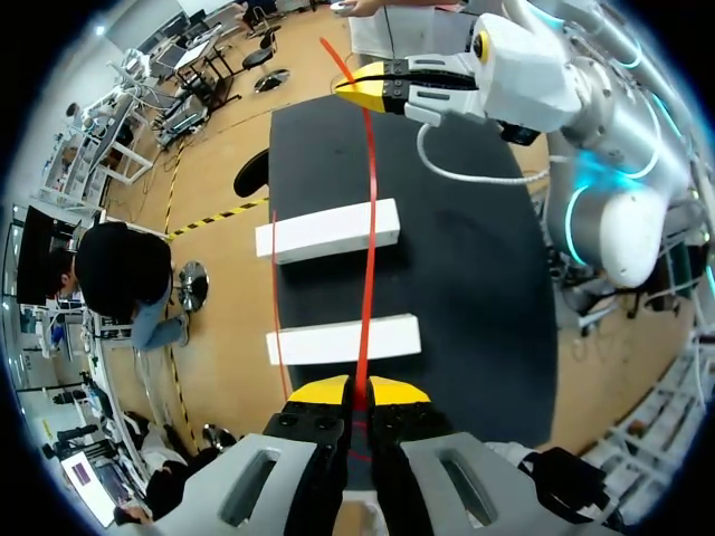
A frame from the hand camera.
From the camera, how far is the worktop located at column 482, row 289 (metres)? 0.490 m.
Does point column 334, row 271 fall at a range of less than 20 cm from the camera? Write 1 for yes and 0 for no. 0
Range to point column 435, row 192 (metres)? 0.522 m.
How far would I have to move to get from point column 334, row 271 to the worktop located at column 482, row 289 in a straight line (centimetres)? 33.8 cm.
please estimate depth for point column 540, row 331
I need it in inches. 18.1 in.
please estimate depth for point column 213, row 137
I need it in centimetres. 156.7 cm.
